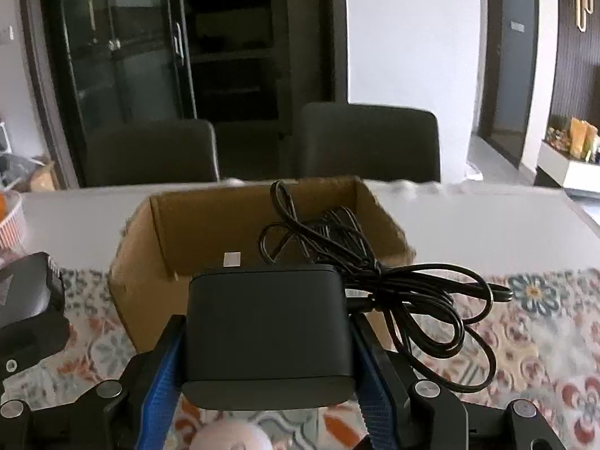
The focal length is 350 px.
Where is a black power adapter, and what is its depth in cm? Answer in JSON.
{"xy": [279, 323], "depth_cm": 10.3}
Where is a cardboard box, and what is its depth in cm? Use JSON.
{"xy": [179, 234], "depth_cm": 38.0}
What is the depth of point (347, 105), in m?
0.832
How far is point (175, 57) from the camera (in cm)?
143.9
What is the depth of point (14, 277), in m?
0.131
